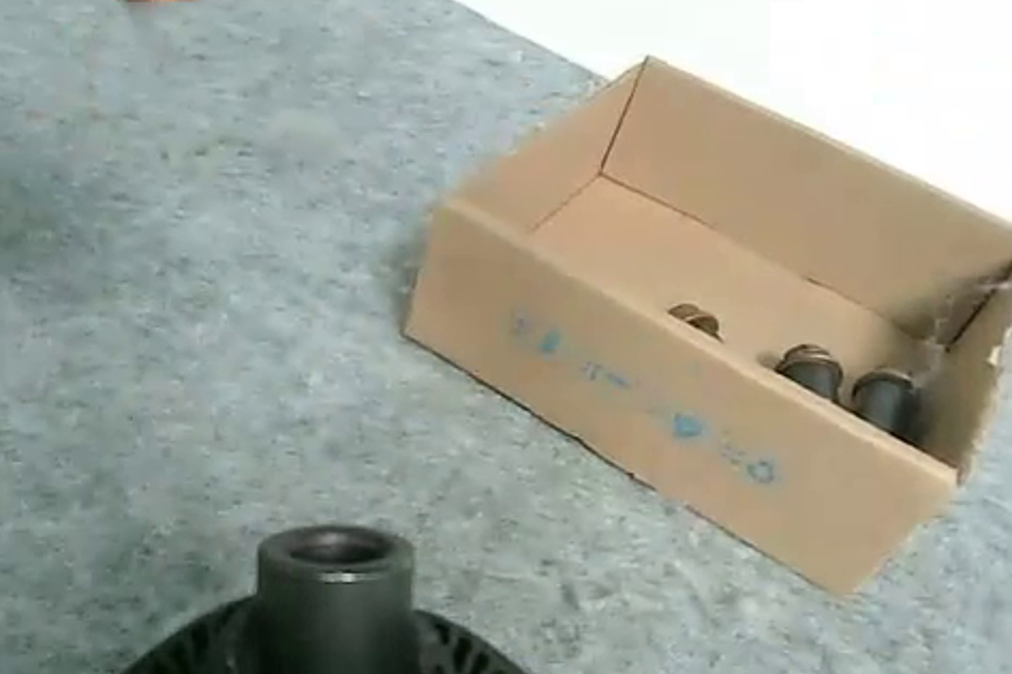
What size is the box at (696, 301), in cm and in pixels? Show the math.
Actual size: about 15.2 cm
Endpoints: (457, 189), (982, 436)
Size in pixels = sqrt((982 - 457)^2 + (436 - 189)^2) = 580 px
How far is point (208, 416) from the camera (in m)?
0.266
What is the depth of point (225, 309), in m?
0.298
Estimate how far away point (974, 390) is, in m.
0.271
